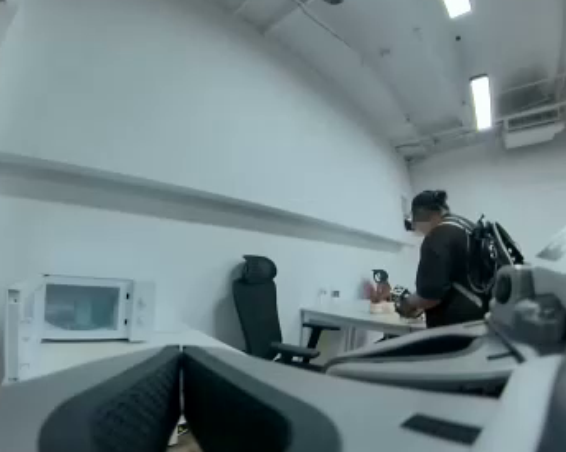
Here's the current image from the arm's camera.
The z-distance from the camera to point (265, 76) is 1.804 m.
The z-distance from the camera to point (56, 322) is 0.588 m.
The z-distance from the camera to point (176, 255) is 1.261 m.
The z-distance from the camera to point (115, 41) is 0.912 m.
